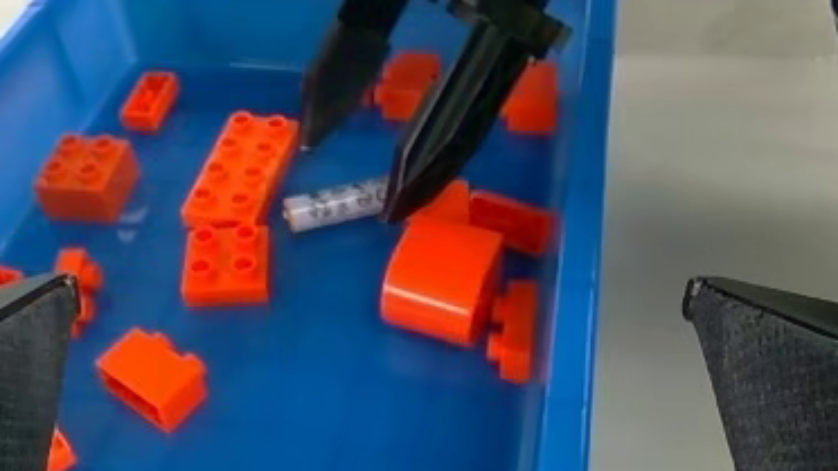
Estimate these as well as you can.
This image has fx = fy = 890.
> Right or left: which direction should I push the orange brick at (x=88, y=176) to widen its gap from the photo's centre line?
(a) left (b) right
(a)
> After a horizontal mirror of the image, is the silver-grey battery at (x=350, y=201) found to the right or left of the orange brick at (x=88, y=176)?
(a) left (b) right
(a)
